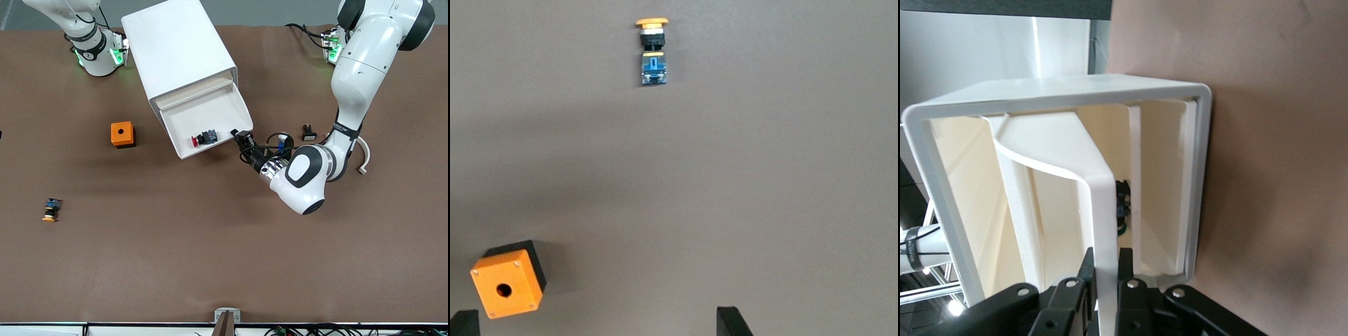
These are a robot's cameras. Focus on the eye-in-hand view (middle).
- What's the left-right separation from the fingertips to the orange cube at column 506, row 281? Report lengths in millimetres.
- 144 mm left.
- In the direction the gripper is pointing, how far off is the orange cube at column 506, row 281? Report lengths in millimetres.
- 361 mm.
